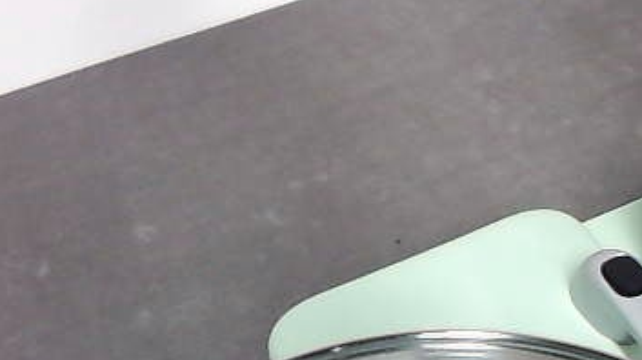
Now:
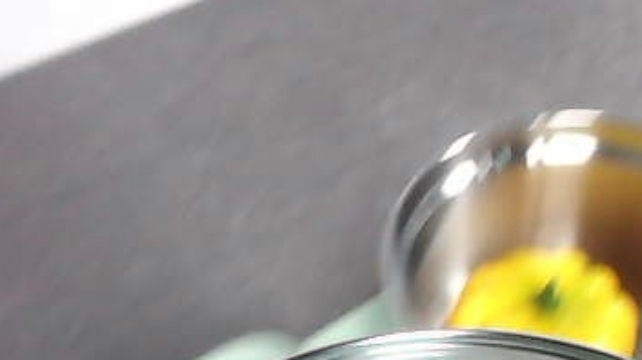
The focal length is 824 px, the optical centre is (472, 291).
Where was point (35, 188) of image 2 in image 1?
[353, 85]
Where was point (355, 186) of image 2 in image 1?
[621, 109]
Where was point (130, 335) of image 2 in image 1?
[424, 208]
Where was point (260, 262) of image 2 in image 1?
[534, 164]
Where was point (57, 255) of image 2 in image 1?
[369, 139]
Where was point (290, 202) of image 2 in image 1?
[561, 117]
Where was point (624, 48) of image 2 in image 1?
out of view
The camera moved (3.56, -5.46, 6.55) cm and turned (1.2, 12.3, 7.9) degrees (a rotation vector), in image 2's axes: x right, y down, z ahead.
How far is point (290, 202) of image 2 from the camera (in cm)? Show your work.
Same point in image 1: (561, 117)
Lens distortion: small
Corrected for the turn = (561, 117) rotated by (-1.2, -12.3, -7.9) degrees = (360, 136)
Disparity in x = 360 - 290 = 70 px
Pixels from centre = 360 - 472 = -112 px
Depth = (focal length × move right - pixels from centre × move ahead) / disparity = (824 × 3.56 - (-112) × 6.55) / 70 = (2933.44 - (-733.6)) / 70 = 3667.04 / 70 = 52.4 cm
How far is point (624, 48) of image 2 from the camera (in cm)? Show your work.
Same point in image 1: out of view, so can't triangulate
Depth ≈ 64.9 cm
